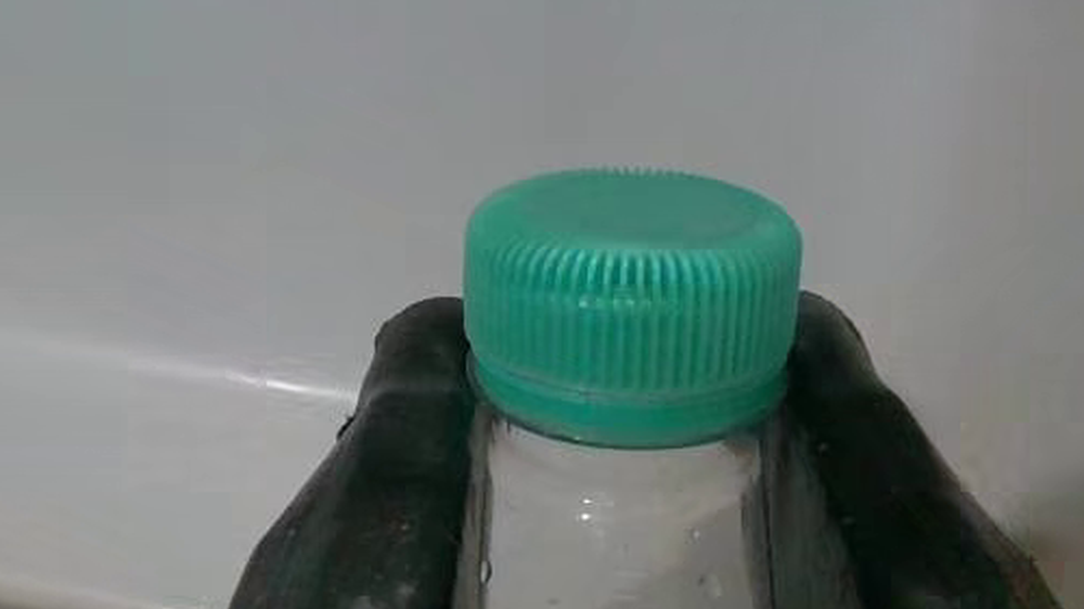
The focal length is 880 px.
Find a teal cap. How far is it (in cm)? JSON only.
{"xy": [634, 295], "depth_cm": 6.8}
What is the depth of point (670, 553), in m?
0.082
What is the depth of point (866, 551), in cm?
6.2
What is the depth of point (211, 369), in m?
0.184
